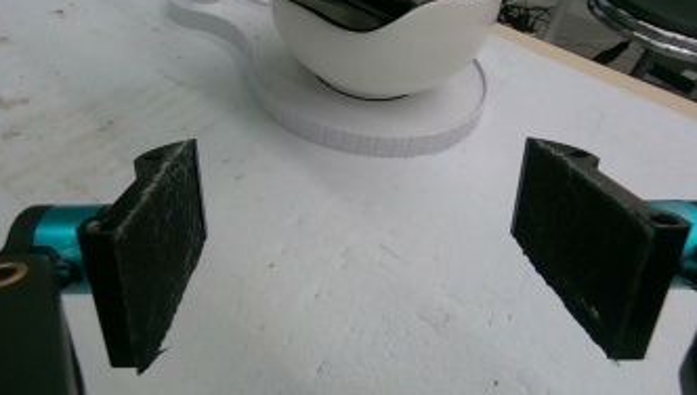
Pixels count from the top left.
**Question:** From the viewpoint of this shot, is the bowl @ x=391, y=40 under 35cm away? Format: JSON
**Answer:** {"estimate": true}

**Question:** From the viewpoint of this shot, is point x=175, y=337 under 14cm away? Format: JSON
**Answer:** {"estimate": false}

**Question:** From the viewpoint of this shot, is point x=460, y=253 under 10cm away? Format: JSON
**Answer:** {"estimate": false}

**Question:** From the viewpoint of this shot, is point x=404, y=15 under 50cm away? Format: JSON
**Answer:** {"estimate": true}

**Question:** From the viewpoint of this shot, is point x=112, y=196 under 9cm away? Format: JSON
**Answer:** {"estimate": false}

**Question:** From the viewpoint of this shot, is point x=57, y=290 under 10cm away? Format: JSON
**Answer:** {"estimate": true}

